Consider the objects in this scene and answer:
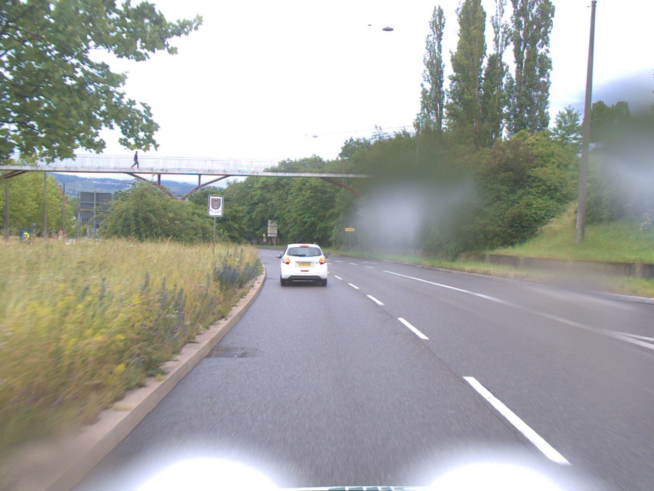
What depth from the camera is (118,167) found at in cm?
6819

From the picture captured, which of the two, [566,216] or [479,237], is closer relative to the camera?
[566,216]

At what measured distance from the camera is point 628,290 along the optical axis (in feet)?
63.0

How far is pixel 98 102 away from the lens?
42.0 feet

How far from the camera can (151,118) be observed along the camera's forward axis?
12954 mm

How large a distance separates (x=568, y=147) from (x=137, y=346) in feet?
153

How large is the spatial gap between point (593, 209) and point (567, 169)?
50.2 feet

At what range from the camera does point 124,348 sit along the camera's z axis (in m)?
7.02

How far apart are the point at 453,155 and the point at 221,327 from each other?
55.9 m

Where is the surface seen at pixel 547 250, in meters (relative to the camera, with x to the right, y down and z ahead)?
(9.88, 0.21, 29.27)

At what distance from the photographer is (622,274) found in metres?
22.1

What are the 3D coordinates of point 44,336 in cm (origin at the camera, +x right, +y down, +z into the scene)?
(-232, 71, 551)

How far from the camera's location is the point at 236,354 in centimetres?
942

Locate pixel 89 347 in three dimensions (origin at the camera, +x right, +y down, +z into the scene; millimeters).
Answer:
(-2013, 829, 5667)

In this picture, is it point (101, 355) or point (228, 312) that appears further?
point (228, 312)

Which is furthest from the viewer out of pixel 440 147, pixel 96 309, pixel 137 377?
pixel 440 147

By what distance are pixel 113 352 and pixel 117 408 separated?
3.60ft

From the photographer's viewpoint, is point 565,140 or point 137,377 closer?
point 137,377

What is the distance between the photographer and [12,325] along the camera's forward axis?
221 inches

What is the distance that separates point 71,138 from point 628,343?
10021mm

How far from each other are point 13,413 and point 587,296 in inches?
718

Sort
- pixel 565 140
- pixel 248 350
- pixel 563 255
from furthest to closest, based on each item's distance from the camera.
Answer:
pixel 565 140
pixel 563 255
pixel 248 350

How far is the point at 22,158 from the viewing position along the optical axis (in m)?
14.5
